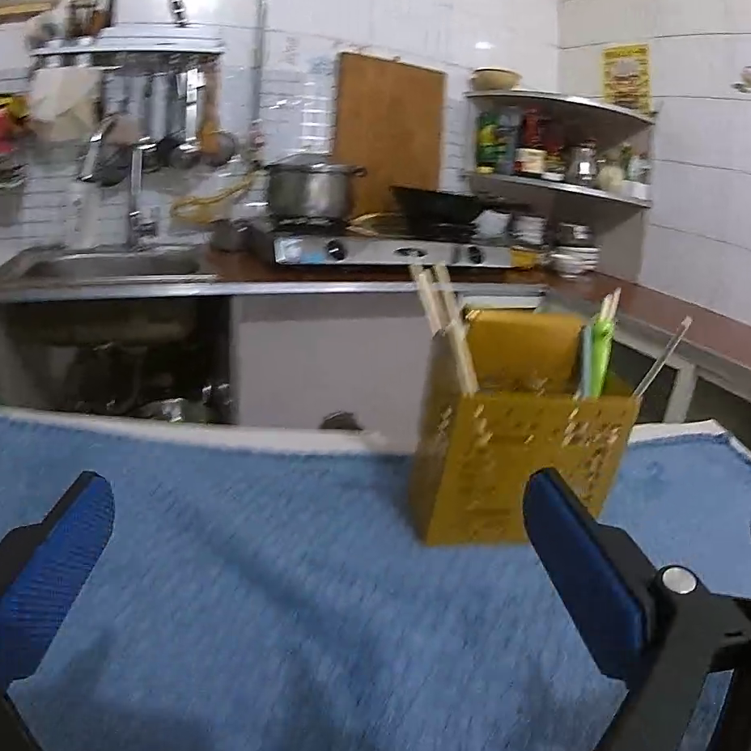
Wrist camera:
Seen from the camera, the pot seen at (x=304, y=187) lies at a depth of 1.26 metres.
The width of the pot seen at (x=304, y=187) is 0.23 metres.
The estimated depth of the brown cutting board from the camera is 1.62 metres.
